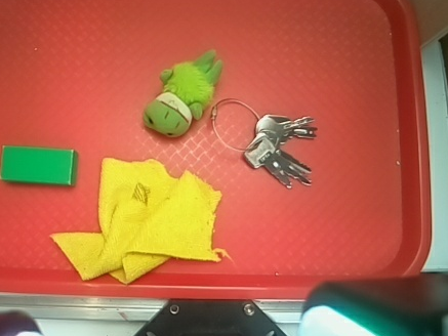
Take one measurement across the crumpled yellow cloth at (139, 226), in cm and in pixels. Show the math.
Physical span ≈ 9.4 cm
Edge pixels: (138, 278), (141, 161)
Apparent span = sqrt((141 - 138)^2 + (278 - 161)^2) = 117 px
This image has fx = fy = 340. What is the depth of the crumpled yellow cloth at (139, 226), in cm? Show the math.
Depth = focal length * physical span / apparent span = 340 * 9.4 / 117 = 27.3 cm
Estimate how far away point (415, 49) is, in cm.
28.7
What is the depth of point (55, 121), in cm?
28.8
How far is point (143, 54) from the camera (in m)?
0.292
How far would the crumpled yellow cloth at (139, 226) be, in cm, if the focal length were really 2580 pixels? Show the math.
Depth = focal length * physical span / apparent span = 2580 * 9.4 / 117 = 207.3 cm
